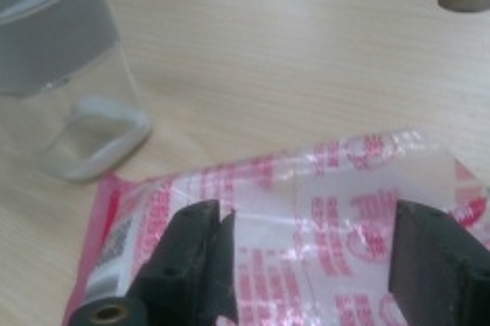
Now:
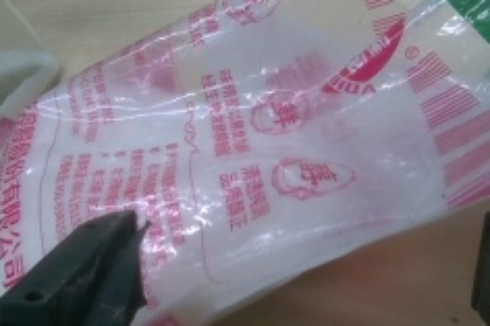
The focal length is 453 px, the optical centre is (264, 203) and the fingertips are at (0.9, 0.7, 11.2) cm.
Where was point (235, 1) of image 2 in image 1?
[355, 147]
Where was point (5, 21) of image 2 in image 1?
[117, 79]
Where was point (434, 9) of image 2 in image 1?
out of view
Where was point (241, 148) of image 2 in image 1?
[344, 270]
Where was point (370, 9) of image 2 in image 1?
[458, 180]
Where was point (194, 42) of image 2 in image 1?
[314, 170]
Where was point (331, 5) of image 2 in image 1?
[429, 170]
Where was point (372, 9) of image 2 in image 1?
[460, 180]
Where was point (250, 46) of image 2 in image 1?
[360, 187]
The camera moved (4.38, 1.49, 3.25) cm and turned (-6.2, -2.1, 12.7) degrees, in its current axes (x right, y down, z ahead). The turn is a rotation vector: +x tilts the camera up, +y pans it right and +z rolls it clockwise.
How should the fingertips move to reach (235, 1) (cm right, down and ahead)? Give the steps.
In image 1: (355, 147)
Lens distortion: small
Without the rotation = (355, 147) rotated by (6.2, 2.1, -12.7) degrees = (354, 75)
Parallax in x = 354 - 235 = 119 px
Pixels from centre = 354 - 264 = 90 px
Depth = (focal length * move right - pixels from centre * move ahead) / parallax = (453 * 4.38 - 90 * 3.25) / 119 = (1984.14 - 292.5) / 119 = 1691.64 / 119 = 14.2 cm
Right of the camera = (x - centre x) * depth / focal length = (235 - 264) * 14.2 / 453 = -0.9 cm
Down from the camera = (y - centre y) * depth / focal length = (1 - 203) * 14.2 / 453 = -6.3 cm
Offset = (right, down, depth) - fingertips = (-0.9, -6.3, 14.2) - (0.9, 0.7, 11.2) = (-1.8, -7.0, 3.0) cm
Would closing now pinch that exact spot? no
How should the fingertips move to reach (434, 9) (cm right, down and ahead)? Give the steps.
In image 1: out of view, so can't triangulate
Depth by eye ≈ 12.6 cm
Right of the camera = (x - centre x) * depth / focal length = (434 - 264) * 12.6 / 453 = 4.7 cm
Down from the camera = (y - centre y) * depth / focal length = (9 - 203) * 12.6 / 453 = -5.4 cm
Offset = (right, down, depth) - fingertips = (4.7, -5.4, 12.6) - (0.9, 0.7, 11.2) = (3.8, -6.1, 1.4) cm
Would closing now pinch that exact spot? no
